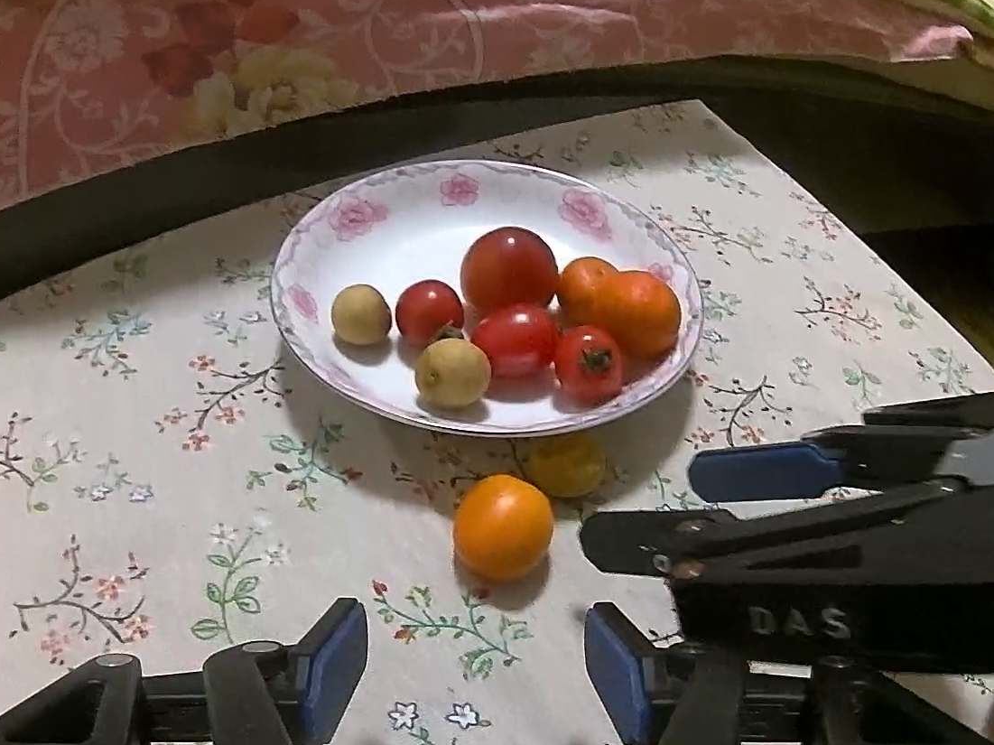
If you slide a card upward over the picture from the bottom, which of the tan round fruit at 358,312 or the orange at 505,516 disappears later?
the tan round fruit
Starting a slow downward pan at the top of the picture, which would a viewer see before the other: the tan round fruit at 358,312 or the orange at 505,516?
the tan round fruit
